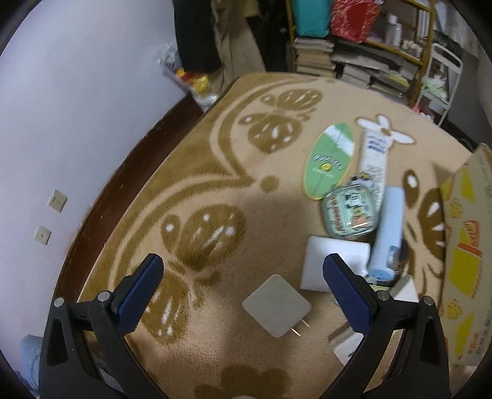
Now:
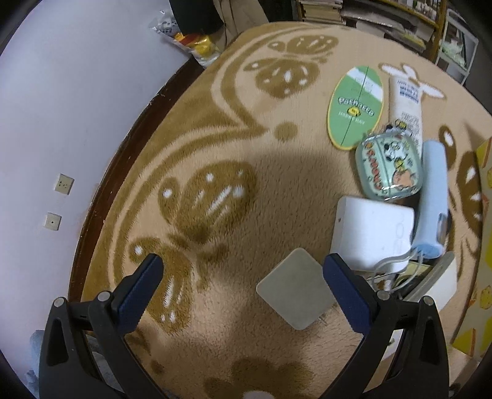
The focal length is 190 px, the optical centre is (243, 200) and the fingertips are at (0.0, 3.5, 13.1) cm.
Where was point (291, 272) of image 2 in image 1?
[269, 292]
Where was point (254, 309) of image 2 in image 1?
[240, 323]
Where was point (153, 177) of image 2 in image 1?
[156, 212]
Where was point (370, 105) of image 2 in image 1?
[341, 160]
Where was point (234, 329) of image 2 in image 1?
[223, 340]
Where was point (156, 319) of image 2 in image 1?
[152, 334]
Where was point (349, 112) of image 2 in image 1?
[322, 167]
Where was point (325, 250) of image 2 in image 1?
[297, 276]
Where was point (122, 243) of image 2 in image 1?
[125, 266]
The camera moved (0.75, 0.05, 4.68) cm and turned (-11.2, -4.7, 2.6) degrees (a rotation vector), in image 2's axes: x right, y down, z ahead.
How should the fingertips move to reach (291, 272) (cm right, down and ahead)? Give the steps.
Match in image 1: (269, 292)
Lens distortion: too large to triangulate
Depth by eye ≈ 12.1 cm
Right of the camera ≈ 3.3 cm
Down from the camera ≈ 4.9 cm
Offset = (right, down, depth) - fingertips = (3.3, 4.9, 12.1) - (0.0, 3.5, 13.1) = (3.3, 1.4, -1.0) cm
Would the fingertips close on that exact spot? maybe
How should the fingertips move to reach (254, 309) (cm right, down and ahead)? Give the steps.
Match in image 1: (240, 323)
Lens distortion: too large to triangulate
Depth by eye ≈ 14.0 cm
Right of the camera ≈ 0.9 cm
Down from the camera ≈ 9.1 cm
Offset = (right, down, depth) - fingertips = (0.9, 9.1, 14.0) - (0.0, 3.5, 13.1) = (0.9, 5.6, 0.9) cm
Would the fingertips close on that exact spot? no
